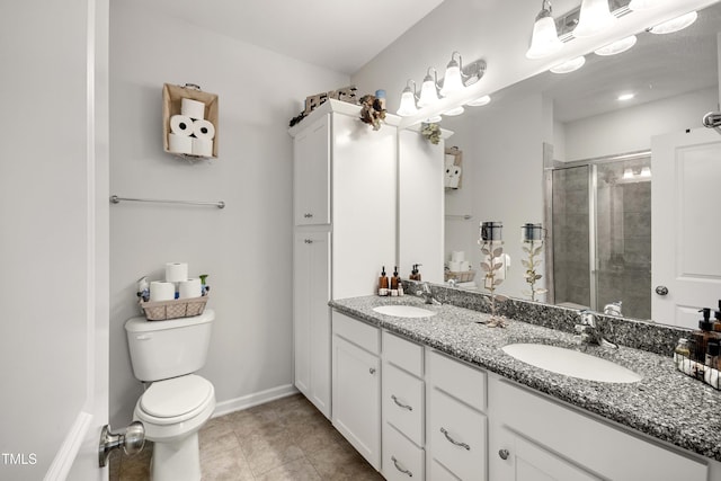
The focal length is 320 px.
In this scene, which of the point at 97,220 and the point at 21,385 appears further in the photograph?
the point at 97,220

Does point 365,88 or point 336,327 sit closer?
point 336,327

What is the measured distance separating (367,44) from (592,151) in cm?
179

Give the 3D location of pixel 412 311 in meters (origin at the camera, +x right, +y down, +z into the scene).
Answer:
(0.30, 0.41, 1.83)

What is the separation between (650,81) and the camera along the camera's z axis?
1150 mm

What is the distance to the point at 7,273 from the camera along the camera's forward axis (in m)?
0.29

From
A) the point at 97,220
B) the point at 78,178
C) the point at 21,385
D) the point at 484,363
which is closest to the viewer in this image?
the point at 21,385

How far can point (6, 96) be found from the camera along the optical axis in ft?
0.95

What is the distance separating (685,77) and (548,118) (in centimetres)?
45

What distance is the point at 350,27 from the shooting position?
219 cm

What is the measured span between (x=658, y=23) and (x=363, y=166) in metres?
1.45

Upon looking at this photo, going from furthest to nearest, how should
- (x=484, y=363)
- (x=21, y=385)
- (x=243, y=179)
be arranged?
1. (x=243, y=179)
2. (x=484, y=363)
3. (x=21, y=385)

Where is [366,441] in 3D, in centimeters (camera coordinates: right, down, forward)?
(3, 103, 163)

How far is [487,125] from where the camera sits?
5.73 feet

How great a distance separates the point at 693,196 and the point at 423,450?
1.32m

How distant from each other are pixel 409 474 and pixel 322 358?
2.85 feet

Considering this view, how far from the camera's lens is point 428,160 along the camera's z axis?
214 cm

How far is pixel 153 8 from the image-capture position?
6.59 ft

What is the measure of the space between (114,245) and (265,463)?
60.5 inches

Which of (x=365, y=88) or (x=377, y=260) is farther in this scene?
(x=365, y=88)

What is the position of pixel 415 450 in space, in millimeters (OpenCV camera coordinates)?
(228, 876, 1331)

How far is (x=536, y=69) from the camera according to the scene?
1490 millimetres

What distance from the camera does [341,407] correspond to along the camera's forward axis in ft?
6.09
